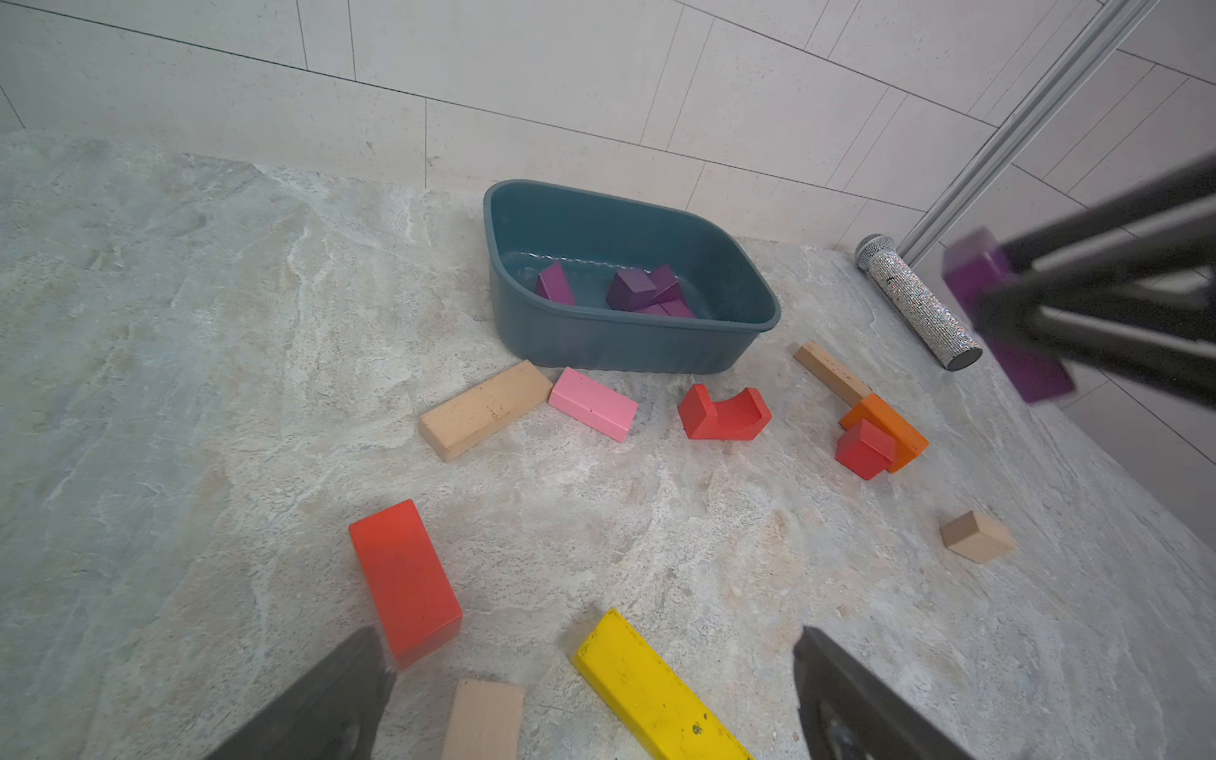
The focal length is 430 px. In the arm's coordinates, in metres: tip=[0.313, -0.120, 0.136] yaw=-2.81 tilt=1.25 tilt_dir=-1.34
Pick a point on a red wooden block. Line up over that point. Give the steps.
Red wooden block: at (403, 571)
Going straight down, the gripper lands at: (517, 720)
Gap right in the picture: about -0.061 m
Gap up in the picture: about 0.051 m
Picture right, in the arm's axes = (cos(yaw), sin(yaw)) = (cos(-2.81), sin(-2.81)) = (-0.946, -0.326)
Picture up, in the arm's axes = (-sin(yaw), cos(yaw)) = (0.326, -0.946)
Move = gap right * picture right + gap up * picture up = -0.061 * (-0.946, -0.326) + 0.051 * (0.326, -0.946) = (0.074, -0.028) m
New position = tip + move = (0.313, -0.120) + (0.074, -0.028) = (0.387, -0.148) m
Length of the move = sqrt(0.074^2 + (-0.028)^2) = 0.079 m
Lined up before moving (within 0.02 m)? 0.079 >= 0.02, so no
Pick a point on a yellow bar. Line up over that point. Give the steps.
Yellow bar: at (656, 705)
Going straight down, the gripper lands at: (517, 720)
Gap right in the picture: about 0.065 m
Gap up in the picture: about 0.008 m
Picture right, in the arm's axes = (cos(yaw), sin(yaw)) = (cos(-2.81), sin(-2.81)) = (-0.946, -0.326)
Picture up, in the arm's axes = (-sin(yaw), cos(yaw)) = (0.326, -0.946)
Move = gap right * picture right + gap up * picture up = 0.065 * (-0.946, -0.326) + 0.008 * (0.326, -0.946) = (-0.059, -0.029) m
New position = tip + move = (0.313, -0.120) + (-0.059, -0.029) = (0.254, -0.149) m
Length of the move = sqrt((-0.059)^2 + (-0.029)^2) = 0.066 m
Lined up before moving (within 0.02 m)? 0.066 >= 0.02, so no
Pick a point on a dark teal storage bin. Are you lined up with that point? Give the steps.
Dark teal storage bin: at (546, 223)
Going straight down, the gripper lands at: (517, 720)
Gap right in the picture: about -0.021 m (measured parallel to the ground, though from here the point appears right of the landing spot)
Gap up in the picture: about 0.370 m
Picture right, in the arm's axes = (cos(yaw), sin(yaw)) = (cos(-2.81), sin(-2.81)) = (-0.946, -0.326)
Picture up, in the arm's axes = (-sin(yaw), cos(yaw)) = (0.326, -0.946)
Move = gap right * picture right + gap up * picture up = -0.021 * (-0.946, -0.326) + 0.370 * (0.326, -0.946) = (0.140, -0.343) m
New position = tip + move = (0.313, -0.120) + (0.140, -0.343) = (0.453, -0.463) m
Length of the move = sqrt(0.140^2 + (-0.343)^2) = 0.370 m
Lined up (within 0.02 m)? 0.370 >= 0.02, so no
